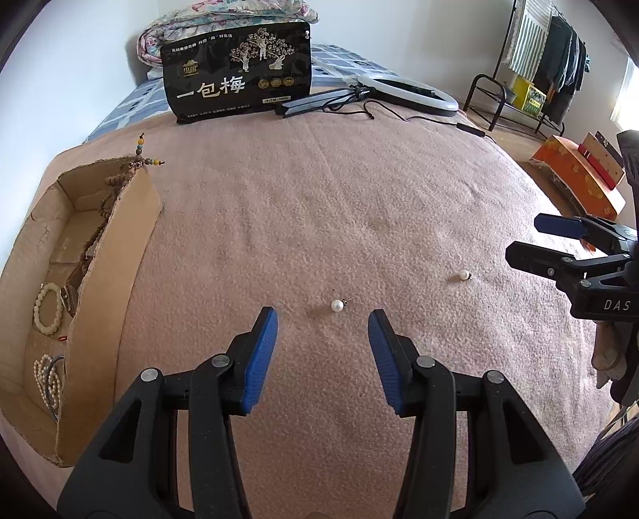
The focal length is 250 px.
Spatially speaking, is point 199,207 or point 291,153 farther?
point 291,153

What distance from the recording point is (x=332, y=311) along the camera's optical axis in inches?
6.68

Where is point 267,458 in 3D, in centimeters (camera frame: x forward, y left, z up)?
(10.7, 3.2, -12.5)

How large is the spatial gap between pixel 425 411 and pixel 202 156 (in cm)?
32.7

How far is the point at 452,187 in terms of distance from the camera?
26.8cm

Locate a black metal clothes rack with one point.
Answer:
(494, 114)

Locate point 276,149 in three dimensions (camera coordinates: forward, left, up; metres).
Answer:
(0.282, 0.055, 0.126)

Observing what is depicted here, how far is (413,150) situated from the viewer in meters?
0.31

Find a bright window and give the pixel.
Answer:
[627, 92]

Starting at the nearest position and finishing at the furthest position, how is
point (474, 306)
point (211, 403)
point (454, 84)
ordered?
point (211, 403), point (474, 306), point (454, 84)

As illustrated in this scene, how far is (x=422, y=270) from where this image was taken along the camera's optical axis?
0.19m

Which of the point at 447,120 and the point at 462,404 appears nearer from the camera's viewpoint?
the point at 462,404

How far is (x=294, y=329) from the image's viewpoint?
0.16 meters

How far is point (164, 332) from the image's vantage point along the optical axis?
14.7 centimetres

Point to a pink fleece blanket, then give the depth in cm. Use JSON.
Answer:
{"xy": [320, 192], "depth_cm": 24.0}

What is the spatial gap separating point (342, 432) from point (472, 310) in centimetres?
14.0

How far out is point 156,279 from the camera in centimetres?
17.0

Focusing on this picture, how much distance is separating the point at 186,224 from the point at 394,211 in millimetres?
200

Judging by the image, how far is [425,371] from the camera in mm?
70

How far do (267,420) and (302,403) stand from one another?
2.5 centimetres
